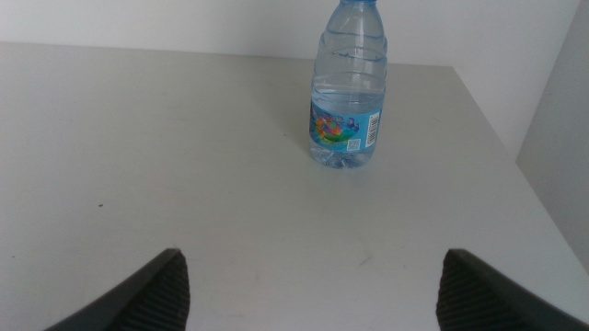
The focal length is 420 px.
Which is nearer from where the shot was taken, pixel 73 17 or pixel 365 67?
pixel 365 67

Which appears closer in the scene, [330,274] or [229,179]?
[330,274]

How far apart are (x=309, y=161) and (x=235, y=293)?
0.536 feet

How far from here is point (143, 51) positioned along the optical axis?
618 mm

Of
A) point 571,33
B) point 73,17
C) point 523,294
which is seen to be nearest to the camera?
point 523,294

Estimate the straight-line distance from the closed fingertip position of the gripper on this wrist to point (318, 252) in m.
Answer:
0.19

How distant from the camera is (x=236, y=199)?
352 millimetres

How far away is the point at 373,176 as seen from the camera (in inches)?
15.17

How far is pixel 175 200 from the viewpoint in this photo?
1.141ft

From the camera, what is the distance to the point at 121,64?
0.57 metres

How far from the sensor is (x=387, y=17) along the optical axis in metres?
0.57

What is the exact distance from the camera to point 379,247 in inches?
12.37

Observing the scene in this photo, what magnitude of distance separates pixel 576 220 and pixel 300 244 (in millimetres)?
419

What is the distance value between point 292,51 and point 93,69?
0.27 meters

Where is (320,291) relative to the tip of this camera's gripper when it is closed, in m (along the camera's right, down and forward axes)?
(0.011, 0.053, 0.161)

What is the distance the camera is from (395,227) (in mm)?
332

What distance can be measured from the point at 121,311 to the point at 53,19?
0.66 m

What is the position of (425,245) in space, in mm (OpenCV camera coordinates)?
(100, 62, 318)

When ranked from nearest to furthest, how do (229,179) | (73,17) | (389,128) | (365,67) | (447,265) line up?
1. (447,265)
2. (365,67)
3. (229,179)
4. (389,128)
5. (73,17)

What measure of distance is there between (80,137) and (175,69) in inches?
7.41

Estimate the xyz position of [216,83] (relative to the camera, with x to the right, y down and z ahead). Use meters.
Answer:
(-0.100, -0.106, 0.539)

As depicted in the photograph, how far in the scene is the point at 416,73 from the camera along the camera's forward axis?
588 millimetres

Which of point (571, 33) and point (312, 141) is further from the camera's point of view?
point (571, 33)

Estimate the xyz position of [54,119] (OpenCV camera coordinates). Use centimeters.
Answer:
(-25.5, -4.9, 44.6)

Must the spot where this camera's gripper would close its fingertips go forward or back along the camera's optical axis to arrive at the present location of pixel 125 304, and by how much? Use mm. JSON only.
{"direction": "back", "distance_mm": 34}

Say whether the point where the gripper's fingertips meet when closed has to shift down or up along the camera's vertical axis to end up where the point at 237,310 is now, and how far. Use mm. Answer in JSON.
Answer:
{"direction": "down", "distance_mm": 61}

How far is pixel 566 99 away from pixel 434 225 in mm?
368
